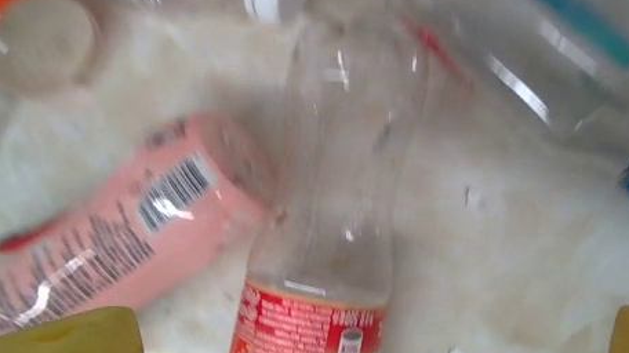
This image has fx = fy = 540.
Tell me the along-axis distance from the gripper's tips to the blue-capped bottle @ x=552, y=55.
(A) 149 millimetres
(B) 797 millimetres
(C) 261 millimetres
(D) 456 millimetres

A

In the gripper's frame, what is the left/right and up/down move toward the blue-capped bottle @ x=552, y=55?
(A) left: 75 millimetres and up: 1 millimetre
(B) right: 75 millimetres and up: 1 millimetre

B

